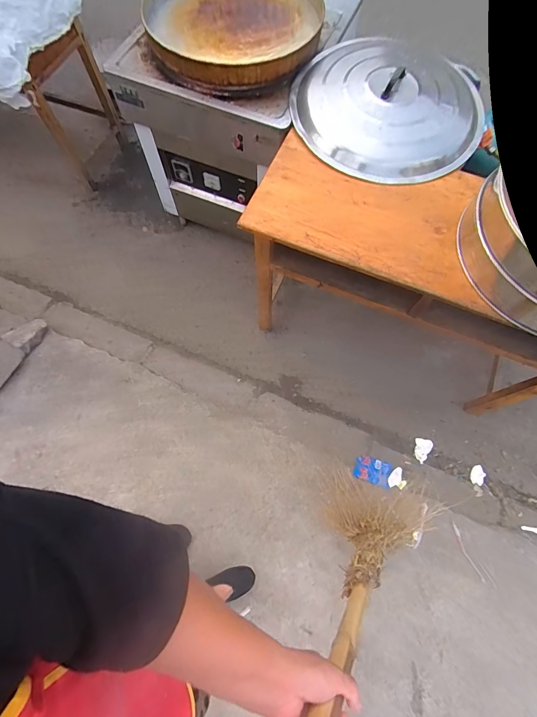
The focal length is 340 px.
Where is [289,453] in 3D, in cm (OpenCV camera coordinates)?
(7.9, 35.5, 128.0)

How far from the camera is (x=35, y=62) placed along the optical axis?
4.109 ft

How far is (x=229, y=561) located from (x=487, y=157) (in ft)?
4.947

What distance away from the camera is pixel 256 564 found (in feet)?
3.528

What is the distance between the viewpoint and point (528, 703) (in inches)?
36.86

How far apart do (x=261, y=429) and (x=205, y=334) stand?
50.9 centimetres

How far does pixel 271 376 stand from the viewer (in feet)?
4.716

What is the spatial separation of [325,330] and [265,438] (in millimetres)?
535

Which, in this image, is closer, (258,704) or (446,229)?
(258,704)

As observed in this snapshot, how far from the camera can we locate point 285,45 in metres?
1.057

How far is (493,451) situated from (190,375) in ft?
4.063

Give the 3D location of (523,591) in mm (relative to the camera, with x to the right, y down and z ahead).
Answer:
(817, 744, 1096)

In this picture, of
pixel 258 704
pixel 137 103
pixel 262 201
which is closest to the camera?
pixel 258 704

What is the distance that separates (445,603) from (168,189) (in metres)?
1.854

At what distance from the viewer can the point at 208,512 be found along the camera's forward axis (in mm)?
1141

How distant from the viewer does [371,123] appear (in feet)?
3.149

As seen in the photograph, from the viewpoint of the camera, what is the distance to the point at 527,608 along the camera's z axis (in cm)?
106.6

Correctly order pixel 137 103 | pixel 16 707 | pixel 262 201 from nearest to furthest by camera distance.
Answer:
1. pixel 16 707
2. pixel 262 201
3. pixel 137 103

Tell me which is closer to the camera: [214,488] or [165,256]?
[214,488]

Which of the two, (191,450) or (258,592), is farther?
(191,450)

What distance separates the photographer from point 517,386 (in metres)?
1.097

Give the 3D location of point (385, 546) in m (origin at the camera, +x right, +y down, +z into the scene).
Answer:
(0.270, 0.433, 0.790)

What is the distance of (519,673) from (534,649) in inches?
3.37
